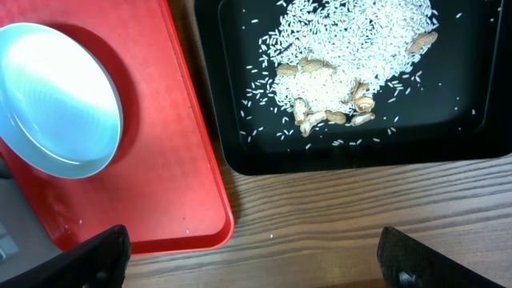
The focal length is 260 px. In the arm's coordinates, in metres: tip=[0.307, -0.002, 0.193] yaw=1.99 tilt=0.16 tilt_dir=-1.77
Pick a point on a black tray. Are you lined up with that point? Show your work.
Black tray: at (443, 134)
Spot straight below the gripper: (278, 115)
Gap right in the picture ≈ 0.168 m
Gap up in the picture ≈ -0.012 m
Picture right, in the arm's axes = (cos(yaw), sin(yaw)) = (cos(1.99), sin(1.99)) = (-0.407, 0.913)
Picture up, in the arm's axes = (-sin(yaw), cos(yaw)) = (-0.913, -0.407)
Move = gap right × picture right + gap up × picture up = 0.168 × (-0.407, 0.913) + (-0.012) × (-0.913, -0.407) = (-0.057, 0.158) m
Target = tip + move = (0.307, -0.002) + (-0.057, 0.158) = (0.250, 0.156) m
Distance to move = √((-0.057)² + 0.158²) = 0.168 m
Lined up (within 0.02 m)? 0.168 ≥ 0.02, so no
